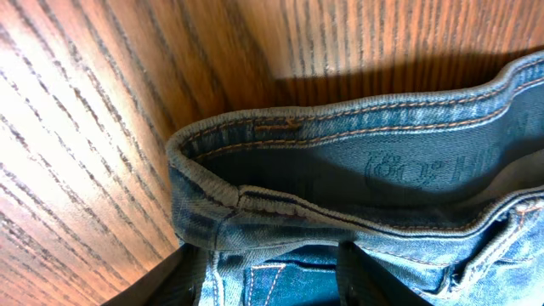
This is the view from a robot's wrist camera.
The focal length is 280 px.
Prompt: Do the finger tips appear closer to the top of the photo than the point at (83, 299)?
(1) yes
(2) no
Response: 1

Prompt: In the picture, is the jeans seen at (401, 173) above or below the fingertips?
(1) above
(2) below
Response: 1

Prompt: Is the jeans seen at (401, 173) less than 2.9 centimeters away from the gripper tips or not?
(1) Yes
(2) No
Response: 2

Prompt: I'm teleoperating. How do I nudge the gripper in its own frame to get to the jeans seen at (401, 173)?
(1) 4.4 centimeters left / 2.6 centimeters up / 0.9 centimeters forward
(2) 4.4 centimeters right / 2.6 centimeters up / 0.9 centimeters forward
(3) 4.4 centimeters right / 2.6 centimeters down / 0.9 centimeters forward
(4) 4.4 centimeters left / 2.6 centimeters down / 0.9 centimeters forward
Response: 2

